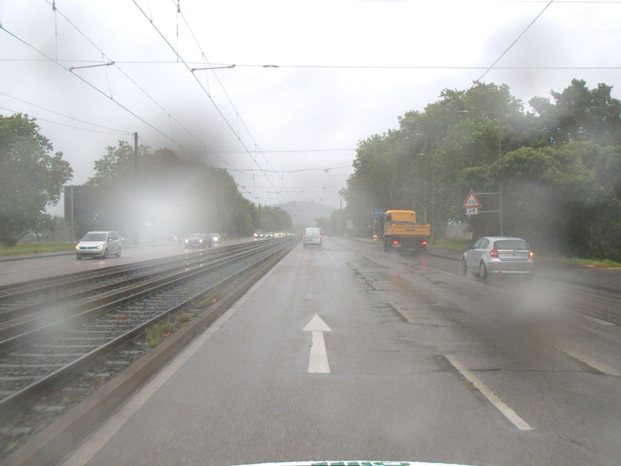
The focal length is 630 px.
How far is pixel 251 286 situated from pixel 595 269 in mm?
13291

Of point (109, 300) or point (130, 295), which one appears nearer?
point (109, 300)

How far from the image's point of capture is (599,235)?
3712 centimetres

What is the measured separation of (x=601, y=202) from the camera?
28.9 meters

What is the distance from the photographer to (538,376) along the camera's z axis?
649 centimetres

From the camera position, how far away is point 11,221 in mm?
73821

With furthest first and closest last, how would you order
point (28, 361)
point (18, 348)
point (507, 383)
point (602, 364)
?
point (18, 348) > point (28, 361) > point (602, 364) > point (507, 383)

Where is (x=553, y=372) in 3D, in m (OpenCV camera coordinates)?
(2.66, 1.46, 6.79)

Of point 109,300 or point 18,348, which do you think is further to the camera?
point 109,300

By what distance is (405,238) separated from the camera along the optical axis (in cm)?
4105

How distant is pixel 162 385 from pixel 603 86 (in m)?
50.2

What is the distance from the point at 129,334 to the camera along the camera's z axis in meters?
9.12

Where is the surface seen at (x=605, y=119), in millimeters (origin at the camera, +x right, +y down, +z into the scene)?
(21519, -7934, 45132)

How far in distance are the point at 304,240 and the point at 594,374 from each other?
1942 inches

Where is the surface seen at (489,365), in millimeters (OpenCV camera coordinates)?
(2100, 1481, 7308)

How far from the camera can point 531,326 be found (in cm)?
1006

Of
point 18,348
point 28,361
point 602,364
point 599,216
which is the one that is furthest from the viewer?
point 599,216

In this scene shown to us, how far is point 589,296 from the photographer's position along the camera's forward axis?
15019 millimetres

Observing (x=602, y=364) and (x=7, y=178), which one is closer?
(x=602, y=364)

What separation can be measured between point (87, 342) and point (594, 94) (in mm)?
47562

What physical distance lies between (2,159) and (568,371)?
277ft

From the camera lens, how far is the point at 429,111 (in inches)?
2637

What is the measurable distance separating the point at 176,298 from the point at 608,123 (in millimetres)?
42662
